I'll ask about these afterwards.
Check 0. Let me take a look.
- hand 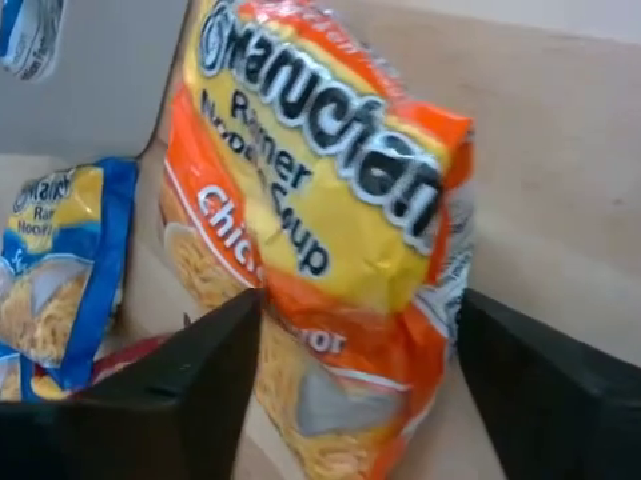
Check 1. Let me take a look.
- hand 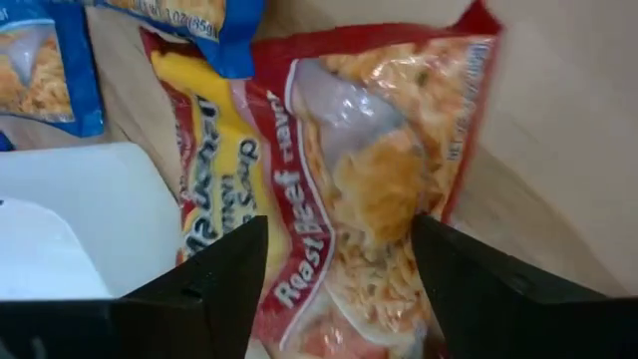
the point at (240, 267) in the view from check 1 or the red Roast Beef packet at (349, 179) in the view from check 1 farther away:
the red Roast Beef packet at (349, 179) in the view from check 1
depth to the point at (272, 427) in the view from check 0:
17 cm
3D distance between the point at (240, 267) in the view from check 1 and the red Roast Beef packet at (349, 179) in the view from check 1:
4 cm
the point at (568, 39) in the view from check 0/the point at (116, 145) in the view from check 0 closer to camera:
the point at (568, 39) in the view from check 0
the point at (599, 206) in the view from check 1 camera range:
10 cm
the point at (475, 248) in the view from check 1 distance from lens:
8 cm
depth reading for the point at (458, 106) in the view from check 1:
9 cm
